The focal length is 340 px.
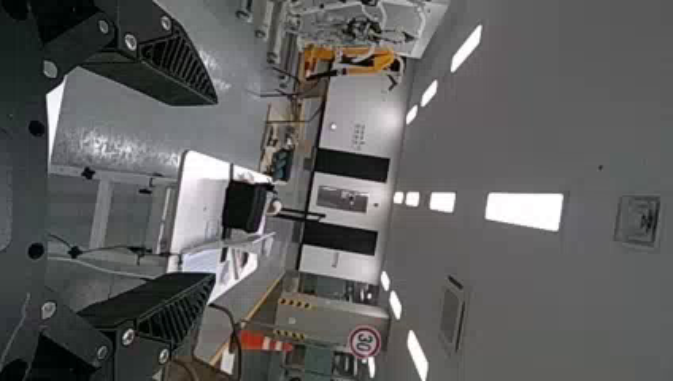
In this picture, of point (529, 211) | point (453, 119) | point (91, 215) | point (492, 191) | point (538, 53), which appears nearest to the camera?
point (91, 215)

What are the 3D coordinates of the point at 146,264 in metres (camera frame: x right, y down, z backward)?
(-0.632, 0.250, -1.134)

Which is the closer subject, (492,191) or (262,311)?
(492,191)

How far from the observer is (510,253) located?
9.922 ft

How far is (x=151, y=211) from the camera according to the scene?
2.110 metres

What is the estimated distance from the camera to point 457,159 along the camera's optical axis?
16.304 ft

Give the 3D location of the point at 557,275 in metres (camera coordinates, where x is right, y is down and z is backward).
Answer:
(1.496, 0.585, -2.307)

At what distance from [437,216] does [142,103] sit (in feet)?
15.322

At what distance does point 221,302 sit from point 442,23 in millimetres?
7114

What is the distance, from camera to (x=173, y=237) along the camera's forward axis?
1.048 meters

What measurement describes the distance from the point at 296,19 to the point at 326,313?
607.3 centimetres

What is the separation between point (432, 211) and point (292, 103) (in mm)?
3003

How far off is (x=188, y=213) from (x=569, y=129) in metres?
2.583

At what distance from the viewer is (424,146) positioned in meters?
7.465

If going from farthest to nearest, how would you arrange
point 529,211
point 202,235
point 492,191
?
point 492,191 → point 529,211 → point 202,235

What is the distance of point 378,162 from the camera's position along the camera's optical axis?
413.08 inches

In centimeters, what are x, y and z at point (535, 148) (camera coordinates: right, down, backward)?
(167.0, -34.4, -287.0)

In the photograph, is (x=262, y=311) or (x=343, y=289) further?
(x=343, y=289)

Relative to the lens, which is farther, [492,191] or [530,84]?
[492,191]

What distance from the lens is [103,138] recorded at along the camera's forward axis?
169.1 centimetres

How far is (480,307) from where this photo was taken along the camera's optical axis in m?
3.455

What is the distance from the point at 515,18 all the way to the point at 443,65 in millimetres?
3200

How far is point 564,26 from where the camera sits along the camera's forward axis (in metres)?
2.745
